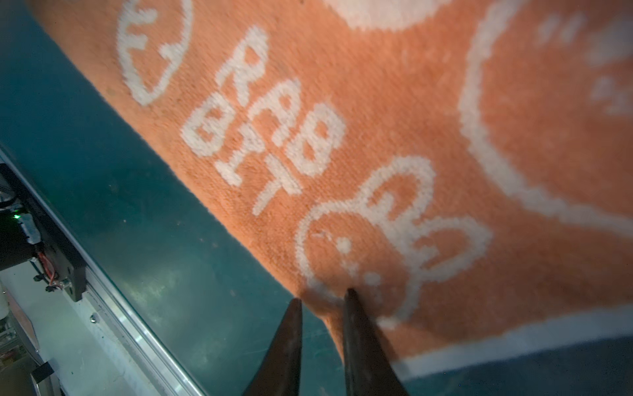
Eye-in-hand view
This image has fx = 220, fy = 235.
Operator: Estimate depth: the metal rail at x=137, y=343. Measure in m.
Robot: 0.231 metres
Operator: how much further back is the point at x=100, y=185 compared to the point at x=179, y=125
Measure in m.
Robot: 0.080 metres
Operator: How far is the orange towel at x=376, y=120 from where the picture was taken (m)?
Robot: 0.070 metres
Operator: Which lies at the greater depth: the point at x=388, y=168 or the point at x=109, y=205?
Robot: the point at x=109, y=205
Operator: which is nearer, the point at x=198, y=329 or the point at x=194, y=247
Robot: the point at x=194, y=247
